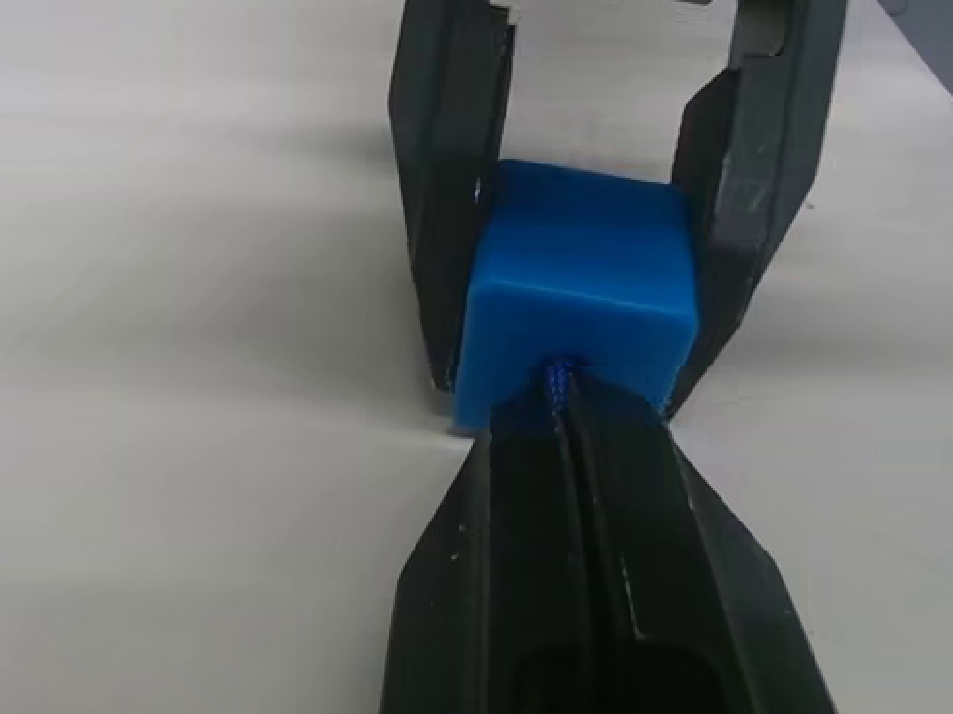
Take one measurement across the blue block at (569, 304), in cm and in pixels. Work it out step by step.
Actual span ≈ 2.8 cm
Edge pixels: (467, 291), (698, 322)
Span in the image = √((698 − 467)² + (322 − 291)²) = 233 px
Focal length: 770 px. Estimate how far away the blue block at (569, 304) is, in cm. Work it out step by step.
Distance = focal length × actual span / span in the image = 770 × 2.8 / 233 = 9.3 cm
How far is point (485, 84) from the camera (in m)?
0.095
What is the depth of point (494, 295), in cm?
9.2
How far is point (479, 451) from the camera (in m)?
0.077
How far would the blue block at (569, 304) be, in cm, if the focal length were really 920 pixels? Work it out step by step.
Distance = focal length × actual span / span in the image = 920 × 2.8 / 233 = 11.1 cm
